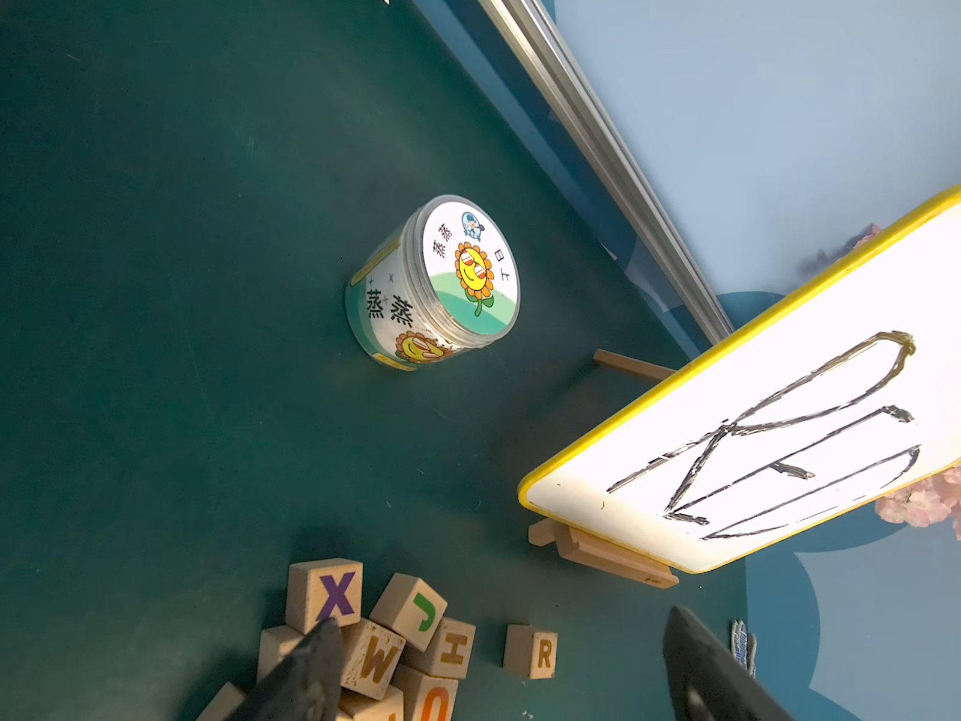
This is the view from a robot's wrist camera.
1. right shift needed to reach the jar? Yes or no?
no
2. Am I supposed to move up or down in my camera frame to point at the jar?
up
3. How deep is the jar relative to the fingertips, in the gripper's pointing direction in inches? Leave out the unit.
5.9
